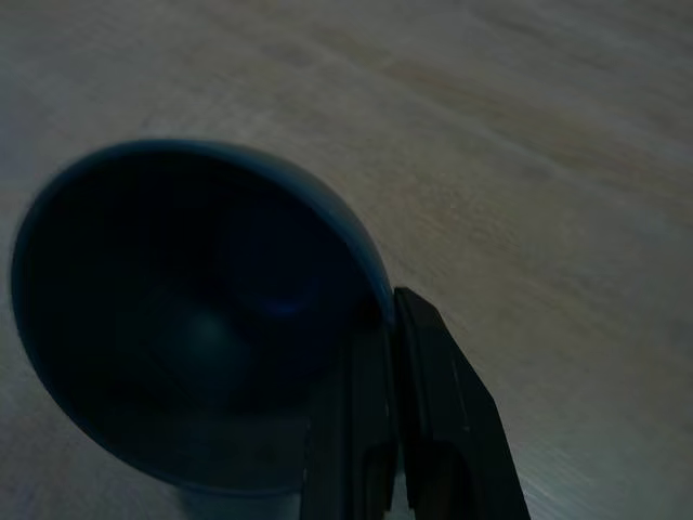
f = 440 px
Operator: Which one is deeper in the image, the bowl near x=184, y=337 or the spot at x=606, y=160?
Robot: spot at x=606, y=160
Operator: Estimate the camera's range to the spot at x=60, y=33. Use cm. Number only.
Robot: 23.9
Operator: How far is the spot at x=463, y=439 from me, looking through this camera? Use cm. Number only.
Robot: 6.3
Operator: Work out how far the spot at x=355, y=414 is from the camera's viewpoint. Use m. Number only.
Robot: 0.066
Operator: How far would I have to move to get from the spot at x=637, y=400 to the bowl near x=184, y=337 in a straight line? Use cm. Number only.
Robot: 15.6
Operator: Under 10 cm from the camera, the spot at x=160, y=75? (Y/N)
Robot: N
